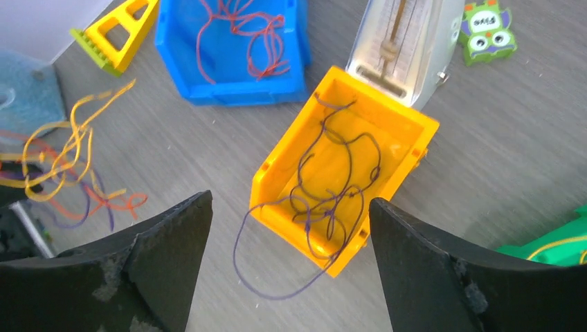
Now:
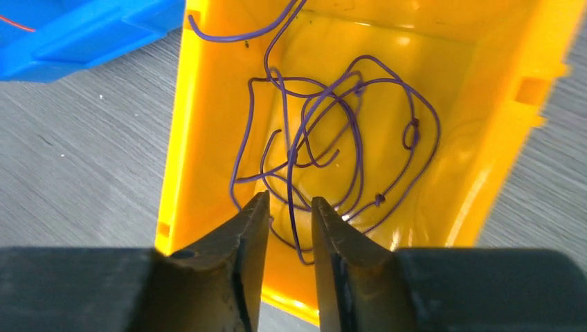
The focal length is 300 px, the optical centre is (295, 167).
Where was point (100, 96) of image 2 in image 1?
[213, 122]
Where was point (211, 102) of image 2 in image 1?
[303, 134]
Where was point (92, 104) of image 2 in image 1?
[205, 124]
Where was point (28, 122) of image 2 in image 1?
[154, 123]
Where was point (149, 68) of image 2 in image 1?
[251, 116]
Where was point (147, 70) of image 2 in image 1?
[250, 116]
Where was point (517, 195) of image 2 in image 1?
[421, 216]
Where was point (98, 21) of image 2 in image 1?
[256, 89]
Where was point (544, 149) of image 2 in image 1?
[434, 197]
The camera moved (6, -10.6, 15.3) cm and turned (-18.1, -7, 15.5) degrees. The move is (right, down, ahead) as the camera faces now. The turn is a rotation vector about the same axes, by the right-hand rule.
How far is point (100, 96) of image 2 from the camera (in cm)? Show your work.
Match in image 1: (213, 122)
Lens distortion: small
Corrected for the turn = (213, 122) rotated by (18.1, 7, -15.5) degrees = (223, 42)
Disparity in x = 223 - 100 = 123 px
Pixels from centre = 223 - 295 = -72 px
Depth = (focal length * move right - pixels from centre * move ahead) / disparity = (300 * 6 - (-72) * 15.3) / 123 = (1800 - (-1101.6)) / 123 = 2901.6 / 123 = 23.6 cm
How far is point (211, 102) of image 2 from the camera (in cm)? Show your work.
Match in image 1: (303, 134)
Lens distortion: small
Corrected for the turn = (303, 134) rotated by (18.1, 7, -15.5) degrees = (318, 25)
Disparity in x = 318 - 211 = 107 px
Pixels from centre = 318 - 295 = 23 px
Depth = (focal length * move right - pixels from centre * move ahead) / disparity = (300 * 6 - 23 * 15.3) / 107 = (1800 - 351.9) / 107 = 1448.1 / 107 = 13.5 cm
